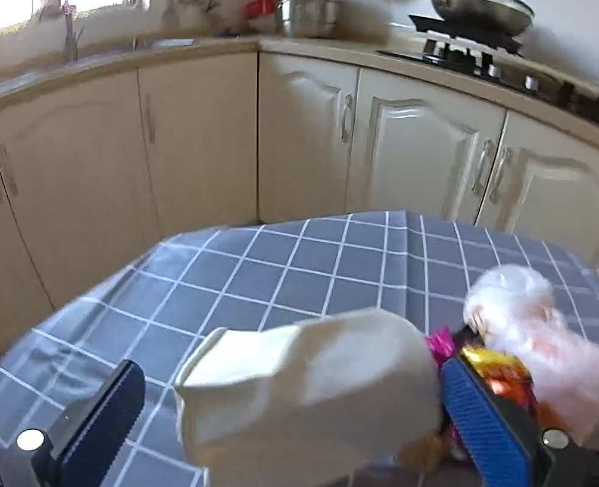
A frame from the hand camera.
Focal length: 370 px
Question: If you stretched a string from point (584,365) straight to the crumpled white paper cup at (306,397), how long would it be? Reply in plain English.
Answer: They're about 14.5 cm apart.

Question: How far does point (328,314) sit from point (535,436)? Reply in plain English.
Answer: I'd say 17.0 cm.

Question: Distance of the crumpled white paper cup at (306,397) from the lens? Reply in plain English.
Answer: 10.5 cm from the camera.

